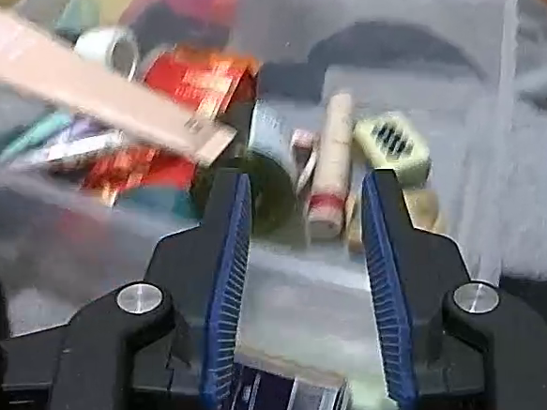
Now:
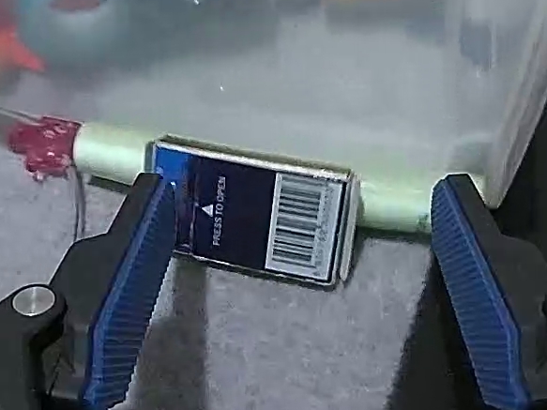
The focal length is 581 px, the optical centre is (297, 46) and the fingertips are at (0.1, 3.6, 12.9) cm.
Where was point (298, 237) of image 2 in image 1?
out of view
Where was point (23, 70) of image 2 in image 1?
[109, 266]
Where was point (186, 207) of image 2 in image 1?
[231, 388]
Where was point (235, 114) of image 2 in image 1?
[273, 333]
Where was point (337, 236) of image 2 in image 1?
out of view
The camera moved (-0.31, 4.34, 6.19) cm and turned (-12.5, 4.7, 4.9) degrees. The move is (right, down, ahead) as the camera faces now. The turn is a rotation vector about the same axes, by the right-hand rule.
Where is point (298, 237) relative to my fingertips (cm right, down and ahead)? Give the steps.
In image 1: out of view, so can't triangulate
Depth ≈ 12.7 cm
Right of the camera = (x - centre x) · depth / focal length = (298 - 297) · 12.7 / 581 = 0.0 cm
Down from the camera = (y - centre y) · depth / focal length = (237 - 46) · 12.7 / 581 = 4.2 cm
From the fingertips = (right, down, depth) - fingertips = (0.0, 4.2, 12.7) - (0.1, 3.6, 12.9) = (-0.1, 0.6, -0.2) cm
Would the fingertips close on that exact spot? yes
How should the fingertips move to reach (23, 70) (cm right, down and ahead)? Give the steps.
In image 1: (109, 266)
Lens distortion: too large to triangulate
Depth ≈ 14.4 cm
Right of the camera ≈ -7.4 cm
Down from the camera ≈ 0.7 cm
From the fingertips = (right, down, depth) - fingertips = (-7.4, 0.7, 14.4) - (0.1, 3.6, 12.9) = (-7.5, -2.9, 1.5) cm
Would the fingertips close on that exact spot? no
